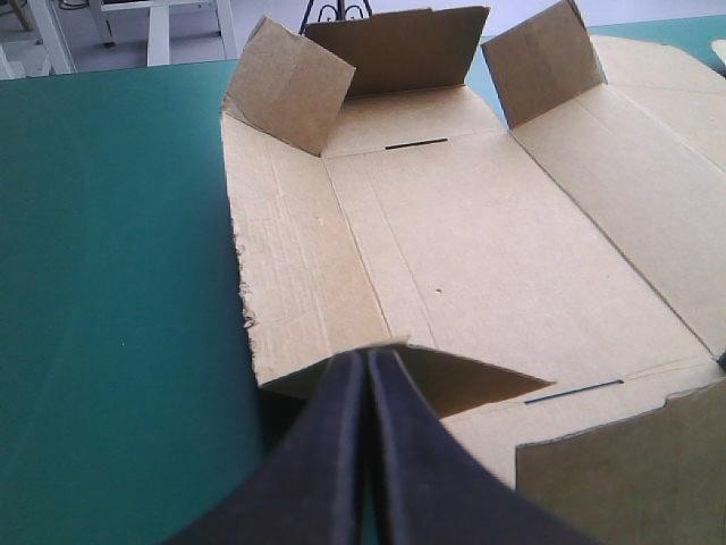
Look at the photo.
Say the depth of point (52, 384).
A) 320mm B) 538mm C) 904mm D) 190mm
A
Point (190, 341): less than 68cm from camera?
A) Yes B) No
A
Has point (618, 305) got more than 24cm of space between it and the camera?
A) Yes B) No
A
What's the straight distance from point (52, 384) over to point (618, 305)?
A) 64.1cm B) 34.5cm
B
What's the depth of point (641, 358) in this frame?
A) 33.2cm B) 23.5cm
A
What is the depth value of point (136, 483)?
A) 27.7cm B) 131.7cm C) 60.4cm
A
